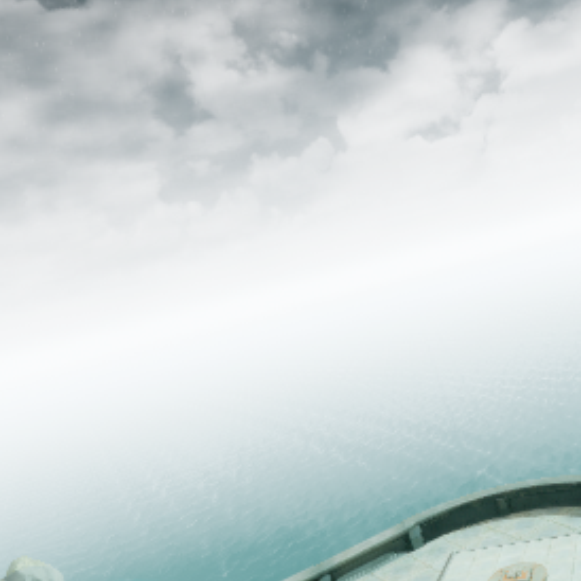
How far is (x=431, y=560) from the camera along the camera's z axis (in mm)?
25906

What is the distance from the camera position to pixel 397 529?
1083 inches

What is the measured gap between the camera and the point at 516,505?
27.3 metres

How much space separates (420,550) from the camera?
27122mm

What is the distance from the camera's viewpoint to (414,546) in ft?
89.6

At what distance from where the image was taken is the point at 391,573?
26140 millimetres

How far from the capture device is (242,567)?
79.8m

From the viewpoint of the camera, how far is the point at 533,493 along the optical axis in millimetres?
26857

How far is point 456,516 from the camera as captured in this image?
1096 inches
